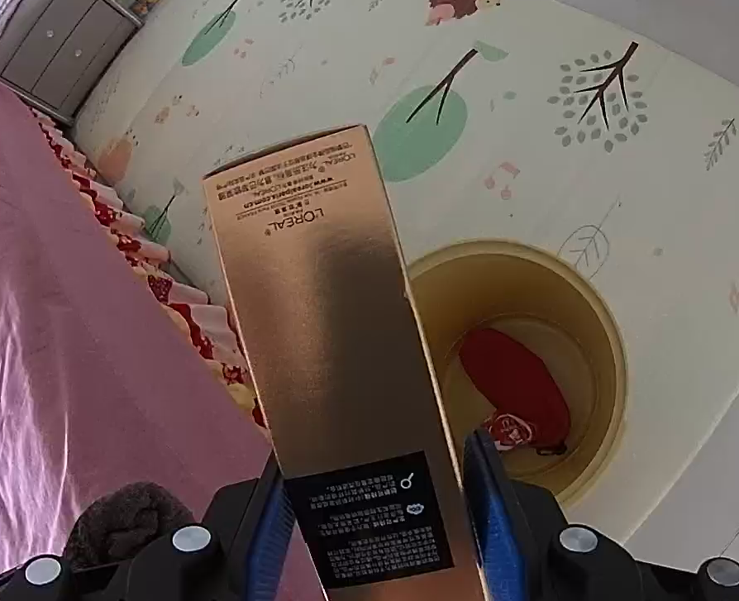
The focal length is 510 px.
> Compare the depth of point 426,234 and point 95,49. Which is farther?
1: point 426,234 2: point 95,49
2
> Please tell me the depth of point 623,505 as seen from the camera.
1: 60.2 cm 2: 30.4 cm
1
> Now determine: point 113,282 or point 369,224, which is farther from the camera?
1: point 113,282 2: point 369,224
1
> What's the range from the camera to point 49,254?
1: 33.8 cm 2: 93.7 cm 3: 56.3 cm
3
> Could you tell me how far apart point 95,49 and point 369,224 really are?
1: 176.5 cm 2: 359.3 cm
1
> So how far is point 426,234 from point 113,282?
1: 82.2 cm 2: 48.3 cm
2
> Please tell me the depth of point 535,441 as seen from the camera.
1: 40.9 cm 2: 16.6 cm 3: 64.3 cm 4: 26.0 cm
3
